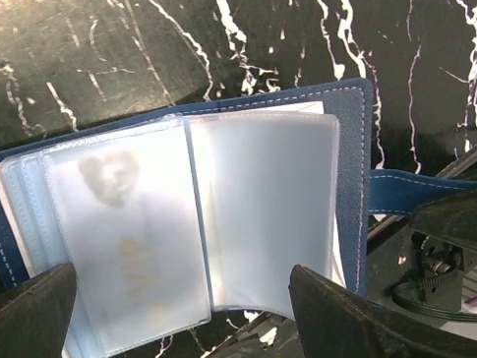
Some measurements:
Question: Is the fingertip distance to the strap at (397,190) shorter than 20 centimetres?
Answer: yes

